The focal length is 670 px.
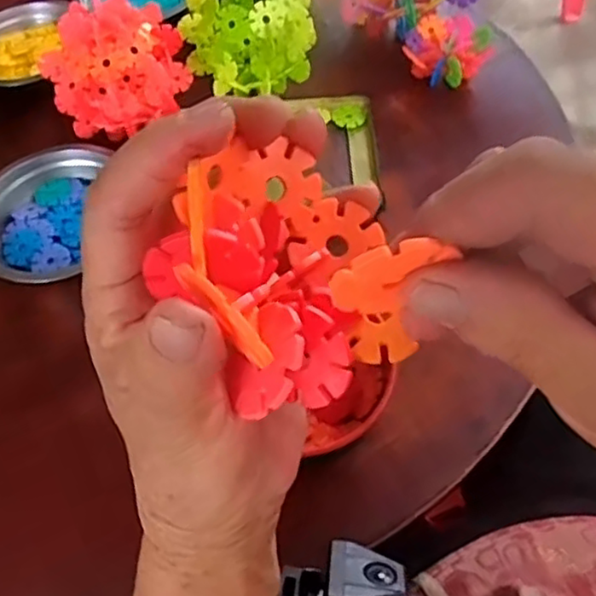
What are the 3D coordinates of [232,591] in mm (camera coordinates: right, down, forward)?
(-21, 95, 220)

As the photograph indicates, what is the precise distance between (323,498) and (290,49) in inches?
15.16

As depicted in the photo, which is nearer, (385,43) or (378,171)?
(378,171)

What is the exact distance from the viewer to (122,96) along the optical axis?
1.827 ft

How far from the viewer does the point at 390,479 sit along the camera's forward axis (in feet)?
1.449

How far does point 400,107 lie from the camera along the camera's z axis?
0.630 meters

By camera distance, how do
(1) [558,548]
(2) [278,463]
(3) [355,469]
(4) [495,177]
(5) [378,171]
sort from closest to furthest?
(4) [495,177] → (2) [278,463] → (1) [558,548] → (3) [355,469] → (5) [378,171]

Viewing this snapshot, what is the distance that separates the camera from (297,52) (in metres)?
0.599

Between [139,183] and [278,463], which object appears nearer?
[139,183]

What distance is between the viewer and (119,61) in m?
0.547

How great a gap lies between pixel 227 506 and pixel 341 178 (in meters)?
0.428

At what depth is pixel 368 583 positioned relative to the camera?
245 millimetres

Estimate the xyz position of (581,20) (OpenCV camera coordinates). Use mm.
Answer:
(591, -581, 1422)

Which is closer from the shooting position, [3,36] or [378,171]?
[378,171]

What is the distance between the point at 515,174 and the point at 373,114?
1.633 feet

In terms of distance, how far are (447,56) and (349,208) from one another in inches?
18.79

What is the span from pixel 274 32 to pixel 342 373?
17.77 inches

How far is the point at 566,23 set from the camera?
1432 millimetres

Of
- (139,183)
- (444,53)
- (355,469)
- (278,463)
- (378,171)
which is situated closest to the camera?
(139,183)

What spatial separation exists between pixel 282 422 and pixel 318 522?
0.778 feet

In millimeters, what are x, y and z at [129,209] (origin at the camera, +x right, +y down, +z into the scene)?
(-43, -23, 170)

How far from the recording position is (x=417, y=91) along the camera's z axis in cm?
64.3

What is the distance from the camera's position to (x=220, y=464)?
187 mm
